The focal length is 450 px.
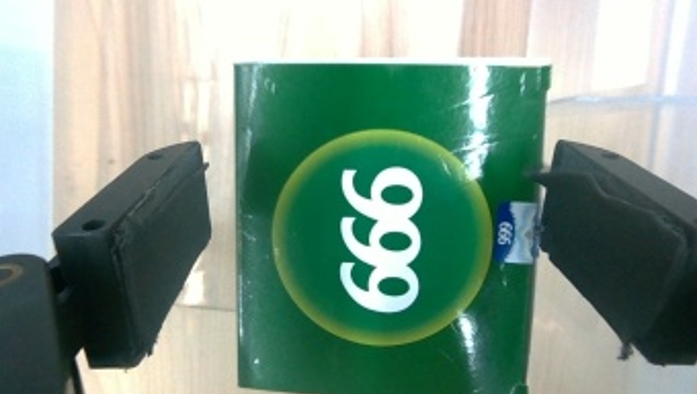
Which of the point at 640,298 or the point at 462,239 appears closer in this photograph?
the point at 640,298

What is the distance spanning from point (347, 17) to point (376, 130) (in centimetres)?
9.2

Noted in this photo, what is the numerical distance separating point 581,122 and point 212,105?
0.154 m

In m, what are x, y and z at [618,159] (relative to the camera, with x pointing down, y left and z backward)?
(-0.008, -0.054, -0.088)

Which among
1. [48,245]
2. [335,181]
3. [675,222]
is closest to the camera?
[675,222]

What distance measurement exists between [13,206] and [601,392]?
10.84 inches

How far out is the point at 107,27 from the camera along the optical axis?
186mm

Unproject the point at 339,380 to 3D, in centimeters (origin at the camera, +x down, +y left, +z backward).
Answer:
(4.8, 0.2, -11.8)

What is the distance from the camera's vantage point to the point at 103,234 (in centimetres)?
6.7

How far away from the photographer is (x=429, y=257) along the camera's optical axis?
11.2 cm

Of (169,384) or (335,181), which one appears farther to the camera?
(169,384)

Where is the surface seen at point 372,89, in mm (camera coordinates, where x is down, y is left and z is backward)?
(-26, -6, -106)

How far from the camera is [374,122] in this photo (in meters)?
0.107

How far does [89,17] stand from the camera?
0.186 metres

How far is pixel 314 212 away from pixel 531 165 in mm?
54

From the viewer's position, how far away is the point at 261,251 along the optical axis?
11.4cm

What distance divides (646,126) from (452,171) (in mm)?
121

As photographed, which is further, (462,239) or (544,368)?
(544,368)

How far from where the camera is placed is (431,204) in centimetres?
11.0

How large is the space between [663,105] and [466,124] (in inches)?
4.82

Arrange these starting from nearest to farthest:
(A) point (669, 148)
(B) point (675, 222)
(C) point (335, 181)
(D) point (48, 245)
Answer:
(B) point (675, 222)
(C) point (335, 181)
(A) point (669, 148)
(D) point (48, 245)

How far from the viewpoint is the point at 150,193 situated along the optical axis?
0.080 metres

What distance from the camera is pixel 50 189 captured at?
0.199 metres
